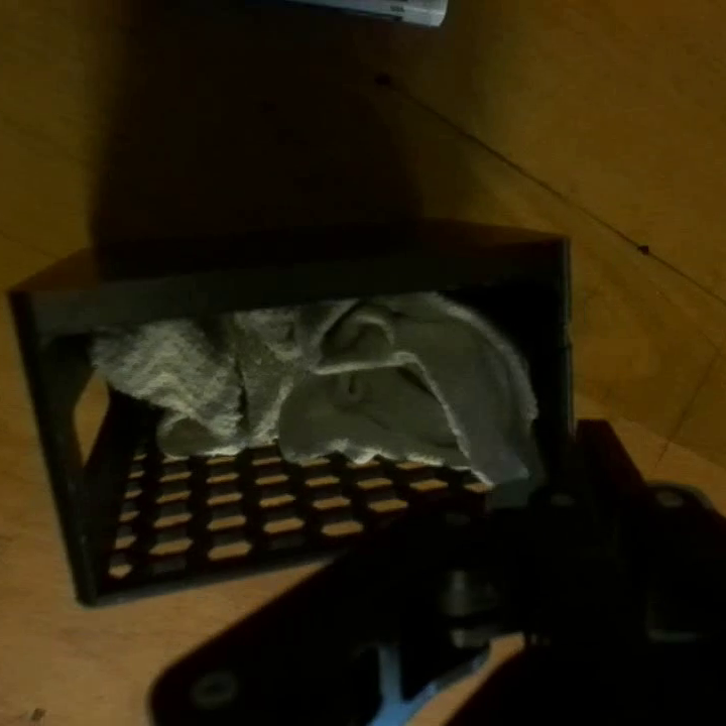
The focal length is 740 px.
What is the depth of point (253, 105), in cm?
28.6
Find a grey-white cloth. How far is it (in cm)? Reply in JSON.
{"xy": [382, 376], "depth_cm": 24.0}
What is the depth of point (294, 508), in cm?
21.6
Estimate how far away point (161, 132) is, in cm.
27.9
